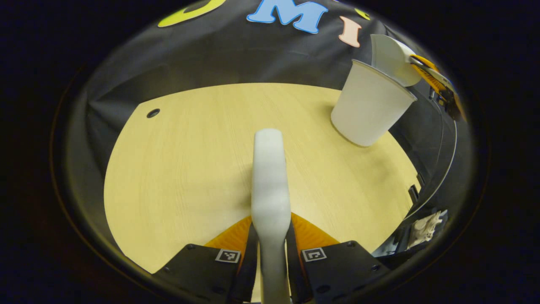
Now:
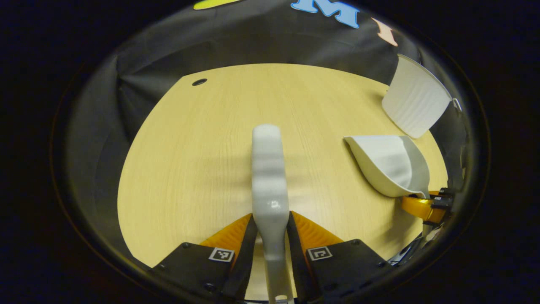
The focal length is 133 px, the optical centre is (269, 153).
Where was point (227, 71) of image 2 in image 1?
[179, 98]
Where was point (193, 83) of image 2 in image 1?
[148, 113]
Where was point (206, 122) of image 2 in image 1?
[163, 162]
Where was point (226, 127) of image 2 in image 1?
[180, 167]
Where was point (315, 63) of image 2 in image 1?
[265, 79]
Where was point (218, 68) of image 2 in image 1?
[171, 93]
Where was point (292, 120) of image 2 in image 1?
[238, 153]
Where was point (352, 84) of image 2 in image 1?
[302, 98]
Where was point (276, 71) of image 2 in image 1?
[225, 95]
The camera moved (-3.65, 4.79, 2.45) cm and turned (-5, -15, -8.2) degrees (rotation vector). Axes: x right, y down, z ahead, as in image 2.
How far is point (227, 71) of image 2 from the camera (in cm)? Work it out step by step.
In image 1: (179, 98)
Lens distortion: too large to triangulate
Depth ≈ 43.3 cm
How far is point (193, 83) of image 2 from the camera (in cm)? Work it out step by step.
In image 1: (148, 113)
Lens distortion: too large to triangulate
Depth ≈ 39.3 cm
